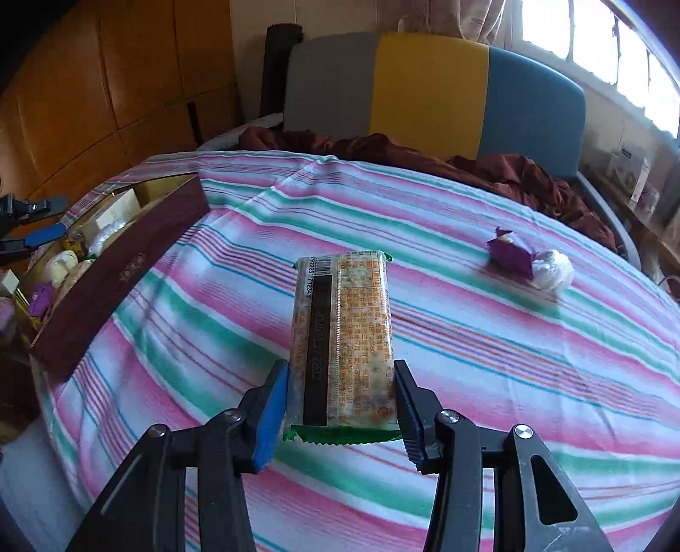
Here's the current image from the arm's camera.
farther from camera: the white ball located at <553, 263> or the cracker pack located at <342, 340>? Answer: The white ball
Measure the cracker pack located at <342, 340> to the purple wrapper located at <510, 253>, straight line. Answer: 18.2 centimeters
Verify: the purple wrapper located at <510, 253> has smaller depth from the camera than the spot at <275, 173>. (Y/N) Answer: Y
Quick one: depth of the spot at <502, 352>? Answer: 15.9 centimeters
